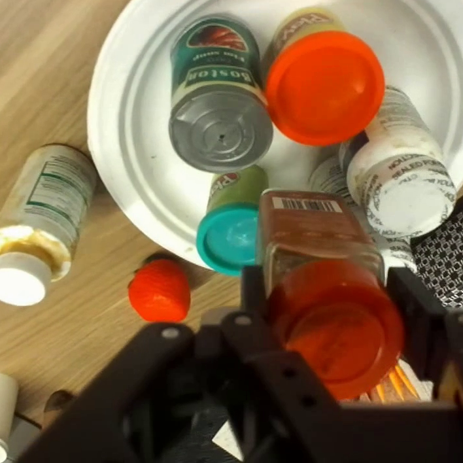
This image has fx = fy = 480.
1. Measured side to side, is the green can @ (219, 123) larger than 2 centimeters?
yes
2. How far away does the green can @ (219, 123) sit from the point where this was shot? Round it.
roughly 20 centimeters
